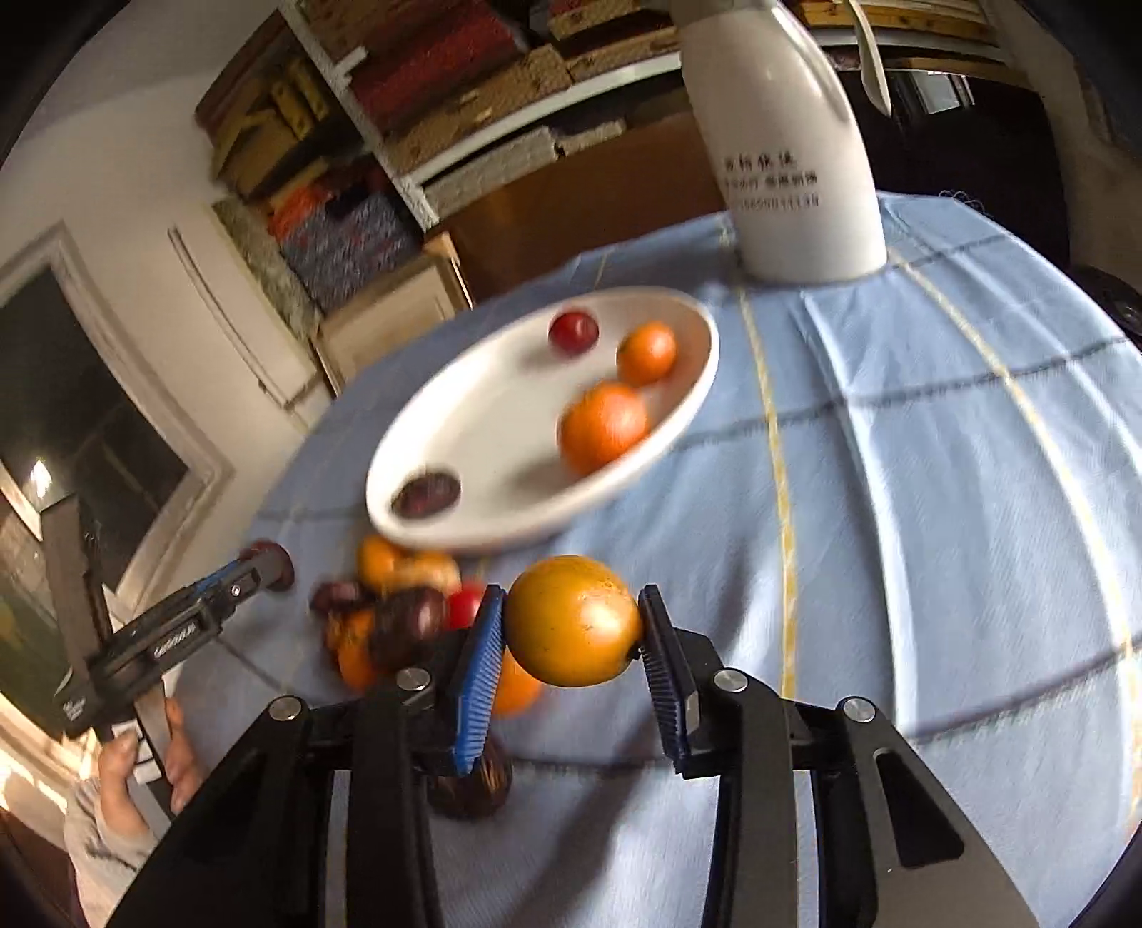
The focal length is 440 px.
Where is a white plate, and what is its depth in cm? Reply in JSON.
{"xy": [485, 420], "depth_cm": 34.1}
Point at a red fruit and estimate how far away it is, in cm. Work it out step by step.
Location: (572, 333)
Edge pixels: (557, 348), (590, 315)
Size in the image = sqrt((590 - 557)^2 + (348 - 315)^2) = 47 px
Actual size: about 3.7 cm
Distance from the camera = focal length * actual size / size in the image = 440 * 3.7 / 47 = 34.6 cm
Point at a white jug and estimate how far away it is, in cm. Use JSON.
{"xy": [763, 153], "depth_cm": 22.7}
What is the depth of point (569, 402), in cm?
30.4
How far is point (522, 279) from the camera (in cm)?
111.6
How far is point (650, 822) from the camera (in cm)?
11.4
